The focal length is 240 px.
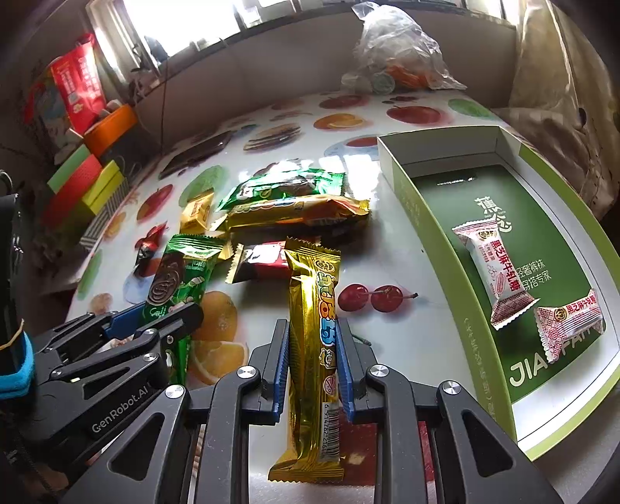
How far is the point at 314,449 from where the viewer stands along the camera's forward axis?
82 millimetres

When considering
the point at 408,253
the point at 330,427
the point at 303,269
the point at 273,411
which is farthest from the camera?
the point at 408,253

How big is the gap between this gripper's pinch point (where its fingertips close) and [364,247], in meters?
0.069

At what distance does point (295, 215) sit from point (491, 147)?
0.723 feet

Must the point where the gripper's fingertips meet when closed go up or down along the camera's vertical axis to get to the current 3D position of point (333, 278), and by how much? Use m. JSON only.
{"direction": "up", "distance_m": 0.029}

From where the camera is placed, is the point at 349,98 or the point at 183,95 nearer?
the point at 349,98

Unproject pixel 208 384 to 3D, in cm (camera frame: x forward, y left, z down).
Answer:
(13.4, 6.7, 8.0)

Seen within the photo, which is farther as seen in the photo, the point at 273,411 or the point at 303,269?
the point at 303,269

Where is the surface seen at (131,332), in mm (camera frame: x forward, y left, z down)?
(131, 127, 49)

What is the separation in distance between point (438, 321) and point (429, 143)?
0.160 metres

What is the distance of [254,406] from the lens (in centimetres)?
6.6

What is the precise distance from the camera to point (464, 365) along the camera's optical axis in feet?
0.327

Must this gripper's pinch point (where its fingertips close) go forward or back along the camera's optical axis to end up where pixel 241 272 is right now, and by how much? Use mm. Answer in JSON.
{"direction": "forward", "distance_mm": 32}

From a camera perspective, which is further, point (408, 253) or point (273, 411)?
point (408, 253)

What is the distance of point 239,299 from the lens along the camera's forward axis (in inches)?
6.52

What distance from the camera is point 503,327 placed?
9.9 cm

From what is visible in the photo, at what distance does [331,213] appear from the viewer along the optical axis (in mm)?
164

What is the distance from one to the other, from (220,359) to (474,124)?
39.0 centimetres

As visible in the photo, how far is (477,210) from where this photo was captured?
0.148m

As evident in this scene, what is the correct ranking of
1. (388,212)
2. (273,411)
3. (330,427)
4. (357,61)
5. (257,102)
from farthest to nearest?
1. (257,102)
2. (357,61)
3. (388,212)
4. (330,427)
5. (273,411)

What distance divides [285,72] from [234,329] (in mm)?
561

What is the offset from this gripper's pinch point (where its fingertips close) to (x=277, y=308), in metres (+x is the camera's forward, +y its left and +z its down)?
(0.024, 0.022, -0.008)

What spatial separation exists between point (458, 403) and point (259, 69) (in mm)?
643

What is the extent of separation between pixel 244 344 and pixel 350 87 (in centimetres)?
46.9

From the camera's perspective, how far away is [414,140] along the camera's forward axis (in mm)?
178

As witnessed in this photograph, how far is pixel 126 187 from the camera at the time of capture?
45.5 centimetres

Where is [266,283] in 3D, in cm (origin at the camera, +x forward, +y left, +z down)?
(16.7, 3.0, 1.4)
